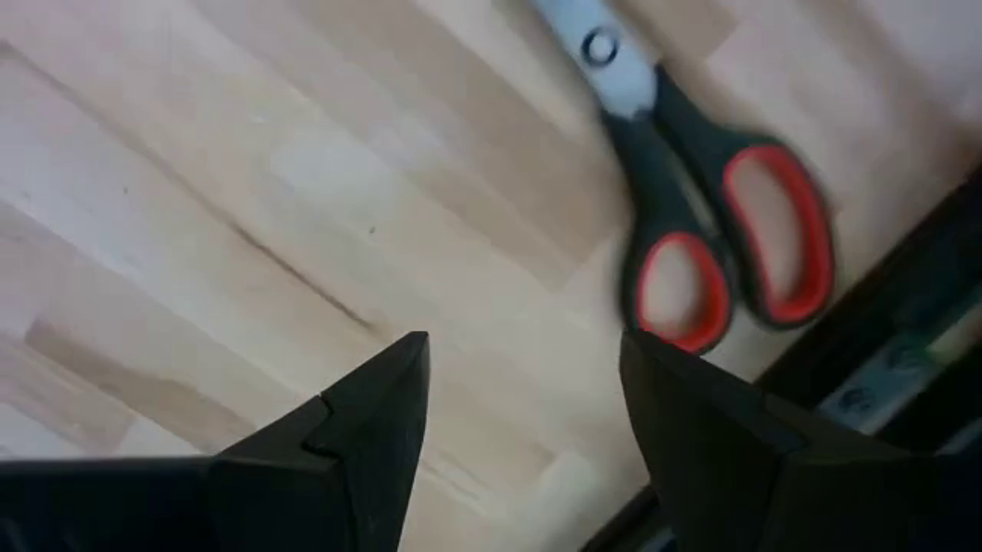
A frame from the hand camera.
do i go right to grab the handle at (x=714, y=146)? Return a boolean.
true
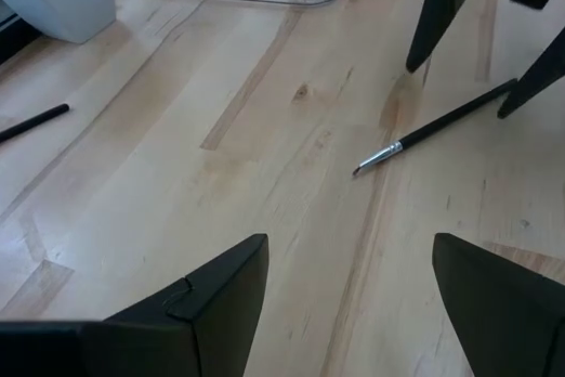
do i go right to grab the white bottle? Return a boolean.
false
